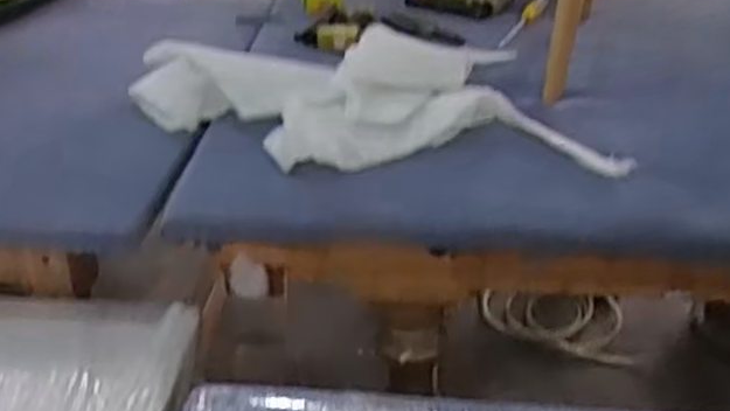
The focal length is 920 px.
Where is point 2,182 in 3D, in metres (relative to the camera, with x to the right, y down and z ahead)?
(-0.563, -0.035, 1.415)

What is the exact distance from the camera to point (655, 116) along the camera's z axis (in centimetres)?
146.0

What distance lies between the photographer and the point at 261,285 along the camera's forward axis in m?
1.31

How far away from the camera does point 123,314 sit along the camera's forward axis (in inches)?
50.62

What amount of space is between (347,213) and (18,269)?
49.0 cm

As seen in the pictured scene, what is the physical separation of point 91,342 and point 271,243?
0.28m

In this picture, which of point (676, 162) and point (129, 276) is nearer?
point (676, 162)

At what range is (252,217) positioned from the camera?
1.27 metres

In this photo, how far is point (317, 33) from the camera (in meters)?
1.75

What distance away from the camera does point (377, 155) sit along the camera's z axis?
1362mm

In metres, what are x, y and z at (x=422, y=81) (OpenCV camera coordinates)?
(0.095, -0.206, 1.524)

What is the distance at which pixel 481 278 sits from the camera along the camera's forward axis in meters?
1.27

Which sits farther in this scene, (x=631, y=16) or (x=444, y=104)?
(x=631, y=16)

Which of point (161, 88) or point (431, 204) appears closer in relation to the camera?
point (431, 204)

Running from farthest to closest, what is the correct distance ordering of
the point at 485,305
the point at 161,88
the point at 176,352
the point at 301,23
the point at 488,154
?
the point at 485,305
the point at 301,23
the point at 161,88
the point at 488,154
the point at 176,352

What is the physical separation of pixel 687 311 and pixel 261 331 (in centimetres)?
122.1

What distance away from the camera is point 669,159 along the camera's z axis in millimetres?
1354

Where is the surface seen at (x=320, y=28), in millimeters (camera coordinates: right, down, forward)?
(-86, -341, 1768)

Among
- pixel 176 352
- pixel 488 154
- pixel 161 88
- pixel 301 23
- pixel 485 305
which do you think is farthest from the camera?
pixel 485 305

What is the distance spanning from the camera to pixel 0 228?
1.35m

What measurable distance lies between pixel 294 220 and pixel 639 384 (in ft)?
3.91

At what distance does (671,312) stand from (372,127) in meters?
1.08

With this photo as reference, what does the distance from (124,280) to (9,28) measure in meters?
0.75
